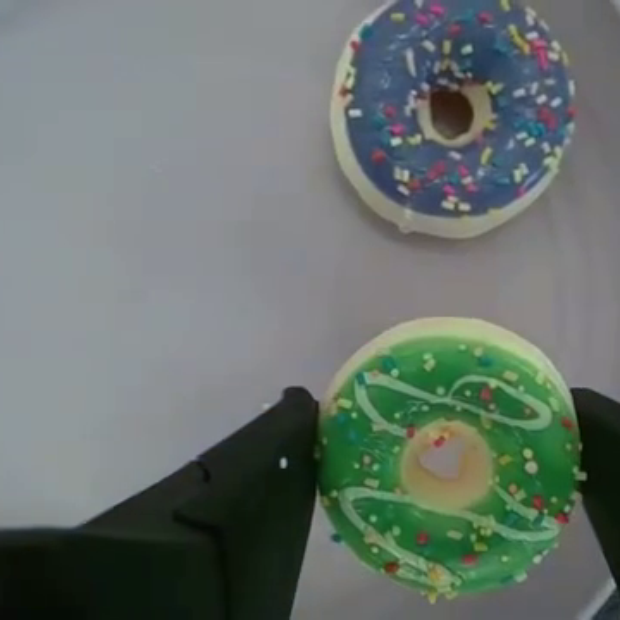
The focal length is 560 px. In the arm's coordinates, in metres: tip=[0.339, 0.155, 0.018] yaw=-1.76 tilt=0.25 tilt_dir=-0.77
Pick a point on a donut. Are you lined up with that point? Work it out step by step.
Donut: at (448, 450)
Where the gripper would land: (442, 407)
Error right in the picture ~ -0.005 m
Error up in the picture ~ 0.001 m
Picture right, in the arm's axes = (cos(yaw), sin(yaw)) = (cos(-1.76), sin(-1.76)) = (-0.188, -0.982)
Picture up, in the arm's axes = (-sin(yaw), cos(yaw)) = (0.982, -0.188)
Move = error right * picture right + error up * picture up = -0.005 * (-0.188, -0.982) + 0.001 * (0.982, -0.188) = (0.002, 0.005) m
Target = tip + move = (0.339, 0.155) + (0.002, 0.005) = (0.341, 0.160) m
Distance to move = sqrt(0.002**2 + 0.005**2) = 0.005 m
Lined up (within 0.02 m)? 0.005 < 0.02, so yes
